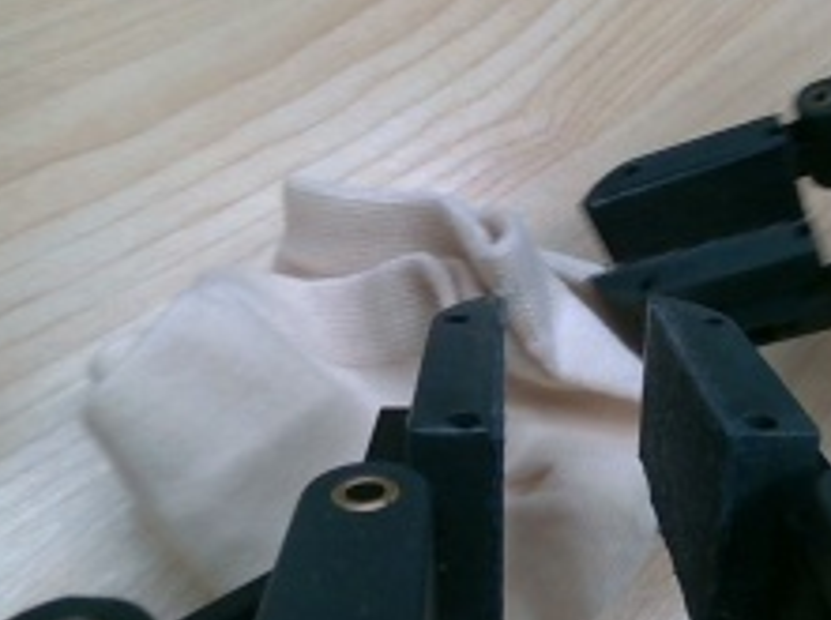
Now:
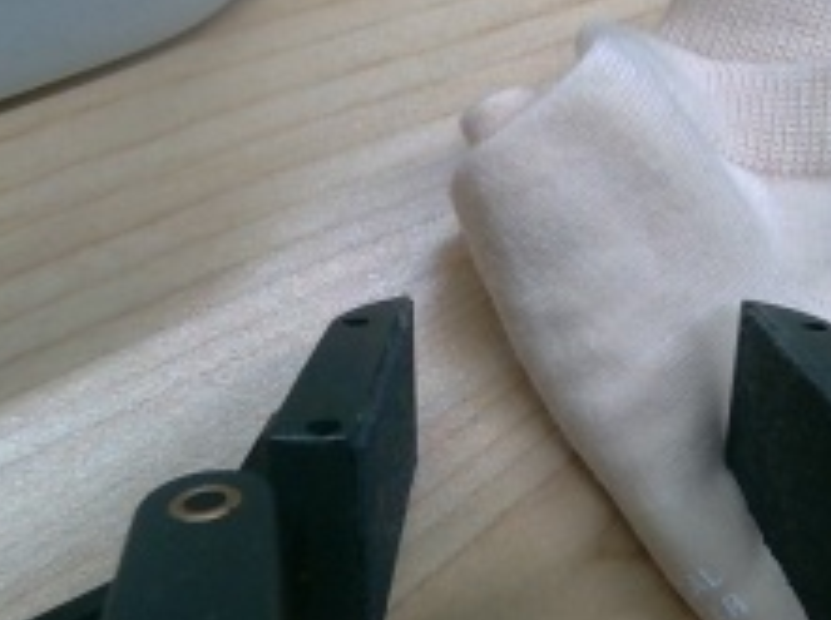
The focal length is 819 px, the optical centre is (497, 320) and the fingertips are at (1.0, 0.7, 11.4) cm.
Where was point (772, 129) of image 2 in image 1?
[362, 329]
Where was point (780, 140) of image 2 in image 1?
[370, 337]
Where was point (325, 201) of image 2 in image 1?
out of view
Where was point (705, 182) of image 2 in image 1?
[300, 381]
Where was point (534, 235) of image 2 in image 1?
[158, 452]
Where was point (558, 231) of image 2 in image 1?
[178, 445]
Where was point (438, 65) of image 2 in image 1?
[85, 293]
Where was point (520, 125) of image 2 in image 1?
[130, 365]
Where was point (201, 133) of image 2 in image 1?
out of view
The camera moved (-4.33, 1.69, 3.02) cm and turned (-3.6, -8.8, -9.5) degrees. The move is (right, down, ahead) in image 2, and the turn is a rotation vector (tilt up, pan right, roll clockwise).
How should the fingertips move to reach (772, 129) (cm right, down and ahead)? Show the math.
Same point in image 1: (362, 329)
Lens distortion: small
Corrected for the turn = (362, 329) rotated by (3.6, 8.8, 9.5) degrees = (493, 266)
Shift in x = 493 - 772 = -279 px
Pixels from centre = 493 - 497 = -4 px
Depth = (focal length · move right - pixels from centre · move ahead) / shift = (819 · (-4.33) - (-4) · 3.02) / (-279) = (-3546.27 - (-12.08)) / (-279) = -3534.19 / (-279) = 12.7 cm
Right of the camera = (x - centre x) · depth / focal length = (772 - 497) · 12.7 / 819 = 4.3 cm
Down from the camera = (y - centre y) · depth / focal length = (129 - 320) · 12.7 / 819 = -3.0 cm
Offset = (right, down, depth) - fingertips = (4.3, -3.0, 12.7) - (1.0, 0.7, 11.4) = (3.3, -3.7, 1.3) cm
Between the fingers? no
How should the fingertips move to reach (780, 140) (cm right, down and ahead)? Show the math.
Same point in image 1: (370, 337)
Lens distortion: small
Corrected for the turn = (370, 337) rotated by (3.6, 8.8, 9.5) degrees = (499, 275)
Shift in x = 499 - 780 = -281 px
Pixels from centre = 499 - 497 = 2 px
Depth = (focal length · move right - pixels from centre · move ahead) / shift = (819 · (-4.33) - 2 · 3.02) / (-281) = (-3546.27 - 6.04) / (-281) = -3552.31 / (-281) = 12.6 cm
Right of the camera = (x - centre x) · depth / focal length = (780 - 497) · 12.6 / 819 = 4.4 cm
Down from the camera = (y - centre y) · depth / focal length = (140 - 320) · 12.6 / 819 = -2.8 cm
Offset = (right, down, depth) - fingertips = (4.4, -2.8, 12.6) - (1.0, 0.7, 11.4) = (3.4, -3.5, 1.2) cm
Between the fingers? no
